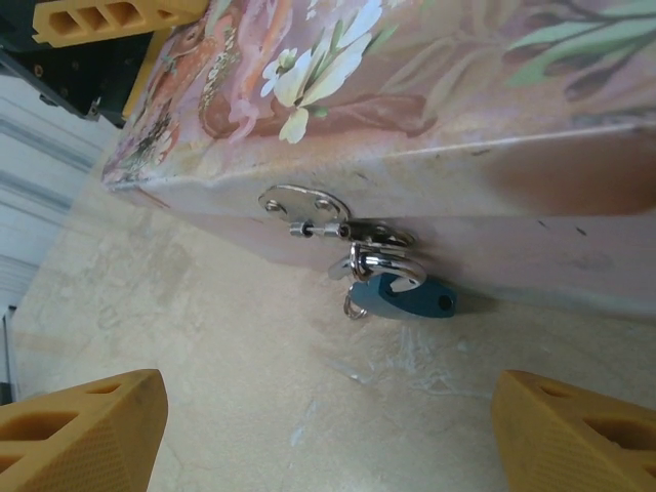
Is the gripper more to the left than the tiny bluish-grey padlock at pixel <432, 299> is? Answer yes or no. yes
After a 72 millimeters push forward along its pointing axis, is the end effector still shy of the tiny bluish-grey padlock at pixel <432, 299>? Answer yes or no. no
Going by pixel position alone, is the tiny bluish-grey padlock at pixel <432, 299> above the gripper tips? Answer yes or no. yes
